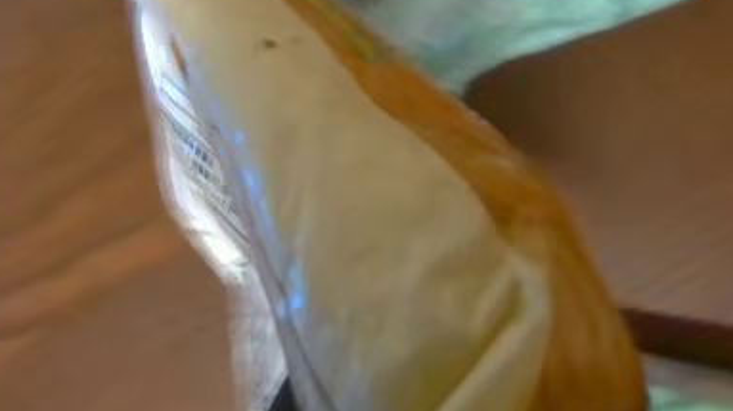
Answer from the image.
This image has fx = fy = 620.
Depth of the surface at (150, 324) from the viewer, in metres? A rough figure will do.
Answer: About 0.27 metres
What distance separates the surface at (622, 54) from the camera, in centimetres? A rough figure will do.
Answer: About 22 centimetres
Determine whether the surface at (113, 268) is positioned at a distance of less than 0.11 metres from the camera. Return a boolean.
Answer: False
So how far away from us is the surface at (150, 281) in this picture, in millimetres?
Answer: About 270 millimetres
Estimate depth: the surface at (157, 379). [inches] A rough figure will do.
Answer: About 11 inches
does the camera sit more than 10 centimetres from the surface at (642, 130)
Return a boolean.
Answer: True
